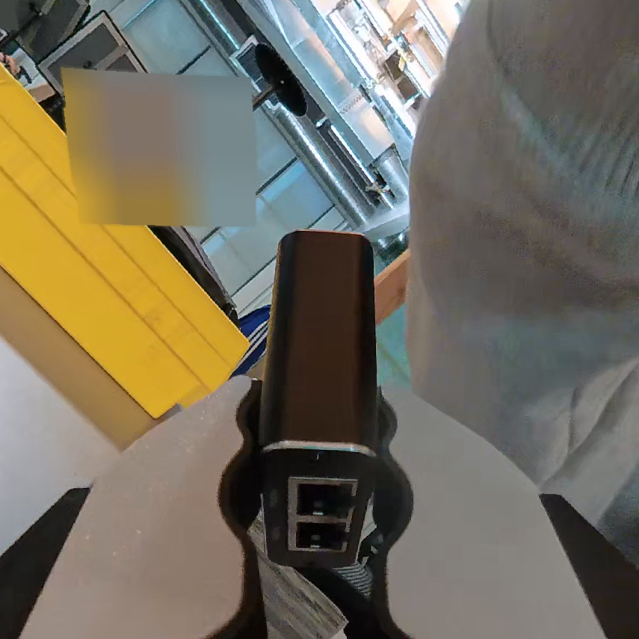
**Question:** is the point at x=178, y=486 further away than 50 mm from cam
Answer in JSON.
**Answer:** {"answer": true}

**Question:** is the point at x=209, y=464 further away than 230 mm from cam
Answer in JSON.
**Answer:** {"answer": false}

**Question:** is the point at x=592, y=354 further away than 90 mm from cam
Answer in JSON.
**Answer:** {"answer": true}

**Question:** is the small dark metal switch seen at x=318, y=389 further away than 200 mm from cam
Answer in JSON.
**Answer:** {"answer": false}

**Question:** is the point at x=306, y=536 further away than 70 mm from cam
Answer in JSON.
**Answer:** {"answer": true}

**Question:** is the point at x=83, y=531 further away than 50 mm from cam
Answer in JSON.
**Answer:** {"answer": true}

